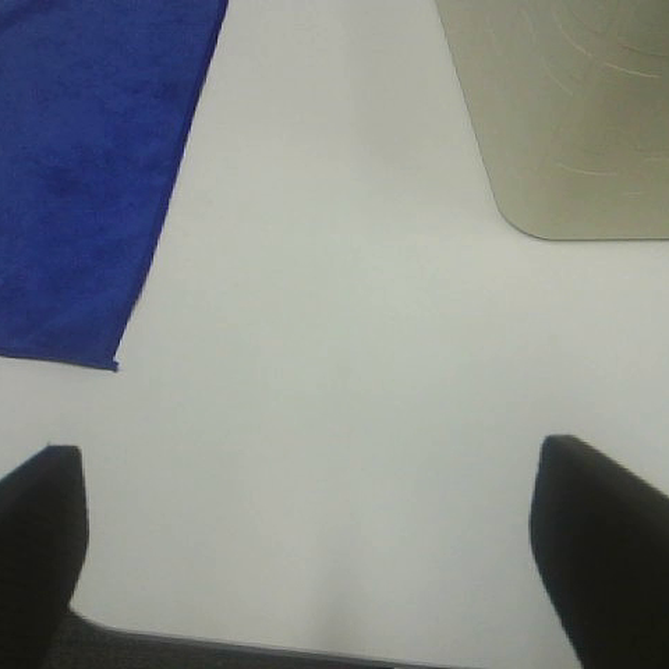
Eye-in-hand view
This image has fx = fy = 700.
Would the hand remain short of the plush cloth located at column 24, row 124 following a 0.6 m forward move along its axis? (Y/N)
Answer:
N
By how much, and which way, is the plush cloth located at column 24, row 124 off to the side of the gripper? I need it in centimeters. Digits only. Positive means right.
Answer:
-16.9
